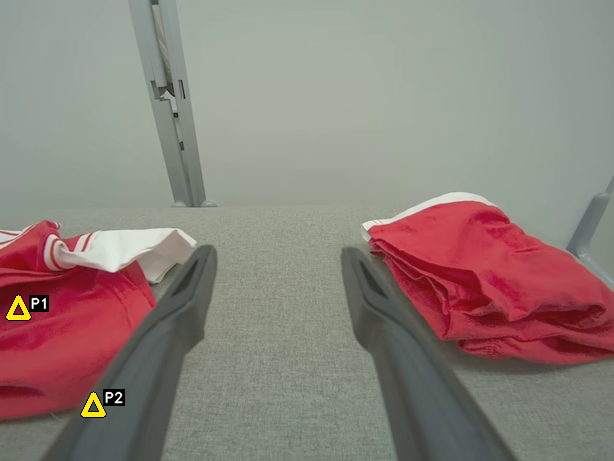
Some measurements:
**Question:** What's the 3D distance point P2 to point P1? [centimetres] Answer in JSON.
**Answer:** {"estimate_cm": 24.2}

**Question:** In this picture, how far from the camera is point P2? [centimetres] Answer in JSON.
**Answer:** {"estimate_cm": 5.3}

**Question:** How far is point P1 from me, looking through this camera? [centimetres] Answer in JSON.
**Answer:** {"estimate_cm": 21.2}

